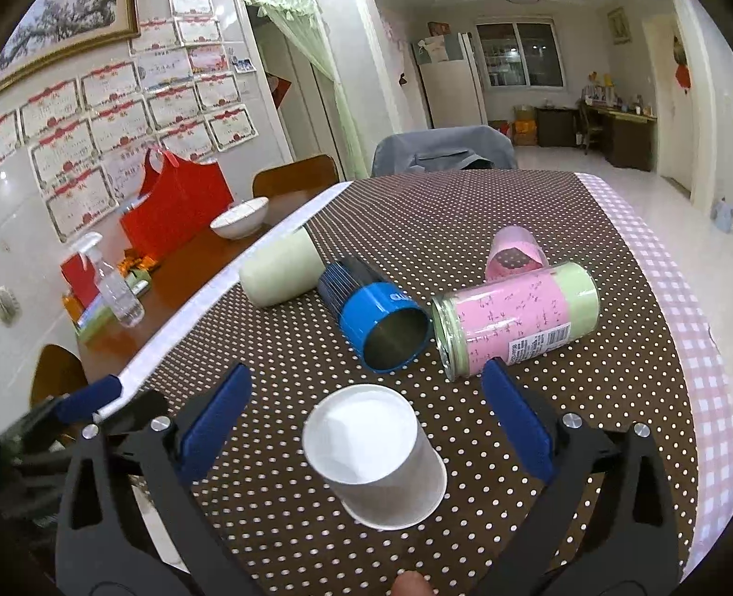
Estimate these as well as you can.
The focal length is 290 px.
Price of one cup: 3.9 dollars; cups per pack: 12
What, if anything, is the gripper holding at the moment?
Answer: Nothing; its jaws are open
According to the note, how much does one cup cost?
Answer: 3.9 dollars
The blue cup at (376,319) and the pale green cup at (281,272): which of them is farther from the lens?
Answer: the pale green cup
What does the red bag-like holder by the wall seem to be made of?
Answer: It seems to be made of a soft material such as fabric or felt.
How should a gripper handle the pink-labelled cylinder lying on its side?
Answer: Grip it gently around its middle and keep it steady, because it could roll.
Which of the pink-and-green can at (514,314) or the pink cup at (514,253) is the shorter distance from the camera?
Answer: the pink-and-green can
